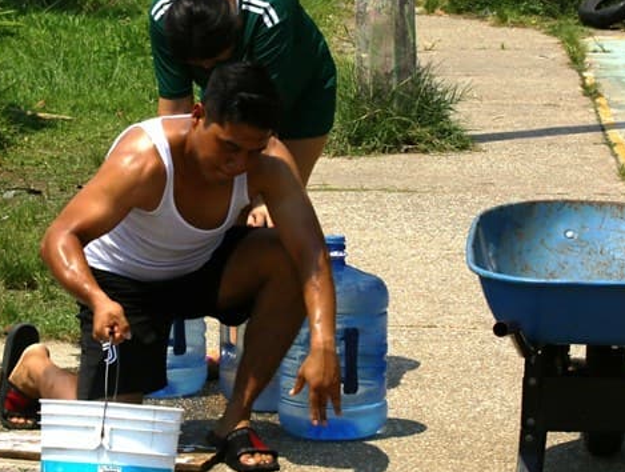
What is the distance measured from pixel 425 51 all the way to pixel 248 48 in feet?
29.3

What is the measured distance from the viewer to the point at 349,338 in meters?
5.40

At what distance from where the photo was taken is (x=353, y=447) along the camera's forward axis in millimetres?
5389

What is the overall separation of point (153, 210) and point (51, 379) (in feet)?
2.71

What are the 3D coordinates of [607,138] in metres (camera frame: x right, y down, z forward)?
(1.88, -0.62, 10.60)

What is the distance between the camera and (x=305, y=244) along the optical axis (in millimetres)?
5017

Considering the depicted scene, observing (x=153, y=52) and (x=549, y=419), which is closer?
(x=549, y=419)

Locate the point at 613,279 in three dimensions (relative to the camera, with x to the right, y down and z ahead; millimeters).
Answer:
(995, 143, 5480)

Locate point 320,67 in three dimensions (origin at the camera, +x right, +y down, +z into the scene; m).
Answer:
(0.03, -0.60, 5.86)

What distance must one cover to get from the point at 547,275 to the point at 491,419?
21.8 inches

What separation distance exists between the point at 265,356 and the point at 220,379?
2.84 feet

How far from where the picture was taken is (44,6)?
14.8 metres

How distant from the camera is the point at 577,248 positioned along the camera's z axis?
5.50 m

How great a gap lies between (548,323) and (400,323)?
86.6 inches

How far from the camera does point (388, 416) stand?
5.71 meters

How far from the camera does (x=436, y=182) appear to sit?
953cm

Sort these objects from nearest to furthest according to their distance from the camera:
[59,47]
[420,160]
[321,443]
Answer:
[321,443] → [420,160] → [59,47]

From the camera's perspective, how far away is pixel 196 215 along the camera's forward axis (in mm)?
4982

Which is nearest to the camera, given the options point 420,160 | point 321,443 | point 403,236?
point 321,443

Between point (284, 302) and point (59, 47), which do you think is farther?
point (59, 47)

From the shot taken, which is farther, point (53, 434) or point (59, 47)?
point (59, 47)

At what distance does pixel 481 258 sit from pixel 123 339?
4.09 ft

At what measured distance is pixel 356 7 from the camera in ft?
34.3
